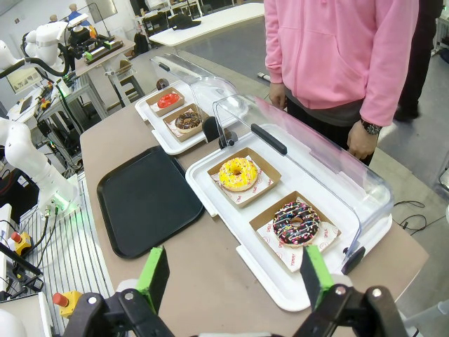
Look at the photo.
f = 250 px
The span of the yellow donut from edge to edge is 9.2 cm.
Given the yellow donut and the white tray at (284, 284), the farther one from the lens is the yellow donut.
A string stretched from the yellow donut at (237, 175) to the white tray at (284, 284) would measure 28.5 cm.
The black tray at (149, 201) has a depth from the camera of 66.2 cm.
